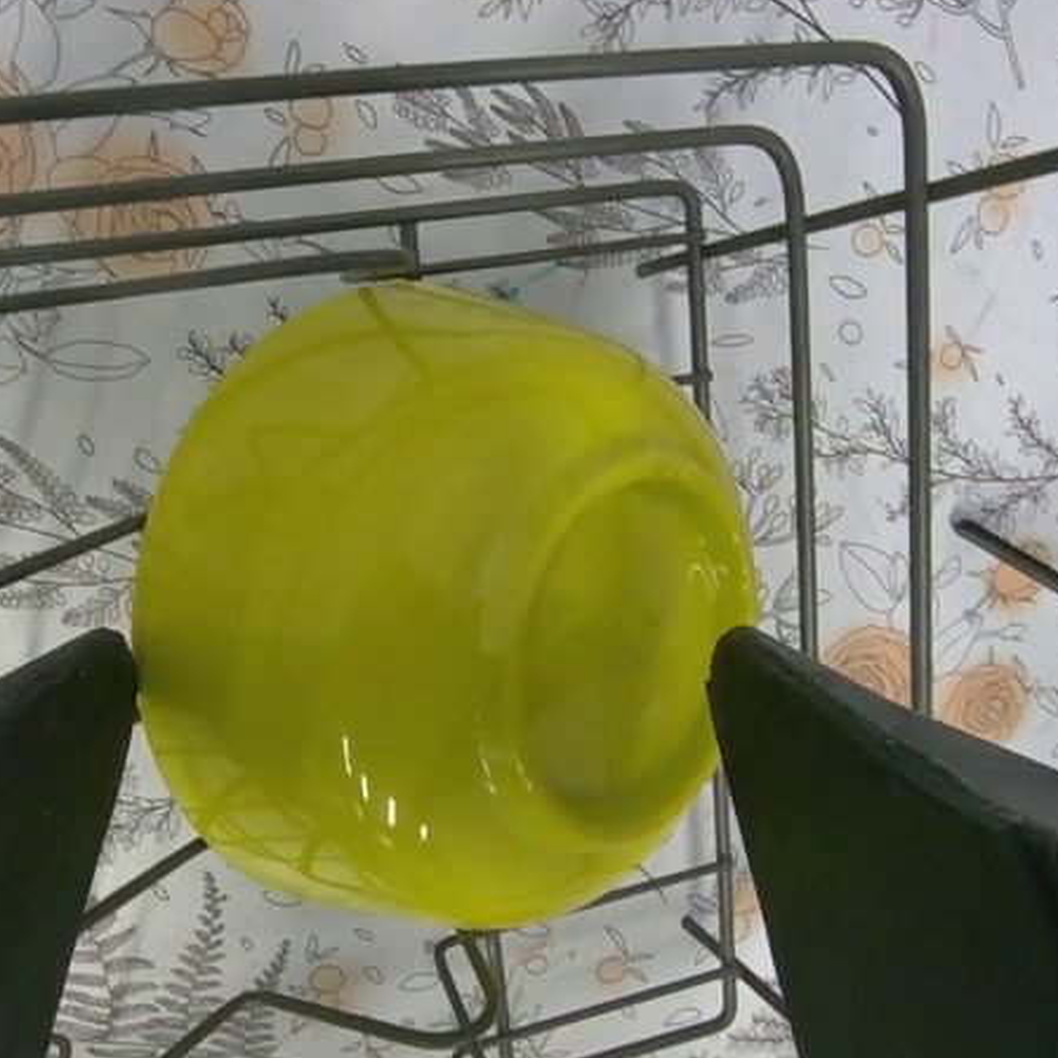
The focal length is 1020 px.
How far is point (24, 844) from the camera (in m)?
0.11
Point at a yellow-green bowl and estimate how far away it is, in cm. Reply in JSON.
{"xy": [441, 597], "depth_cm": 13.5}
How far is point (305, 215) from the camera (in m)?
0.22
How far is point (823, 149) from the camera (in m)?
0.24
